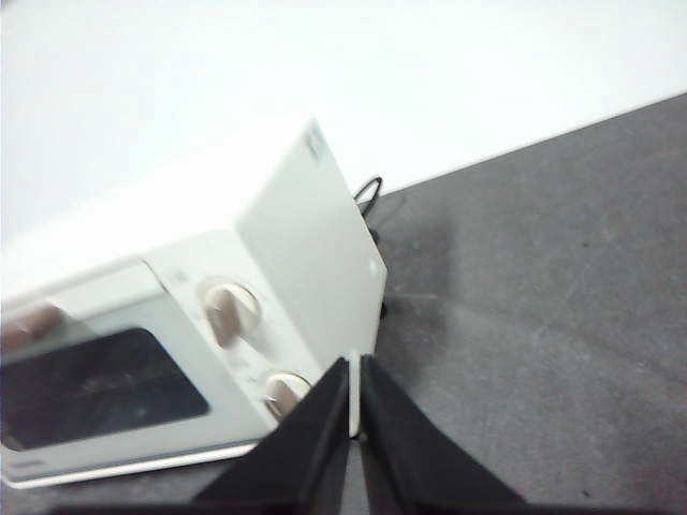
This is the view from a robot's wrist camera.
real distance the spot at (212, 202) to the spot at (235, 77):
17.8 in.
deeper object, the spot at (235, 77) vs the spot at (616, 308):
The spot at (235, 77).
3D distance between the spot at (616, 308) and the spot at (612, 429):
4.4 in.
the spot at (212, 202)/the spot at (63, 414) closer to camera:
The spot at (212, 202).
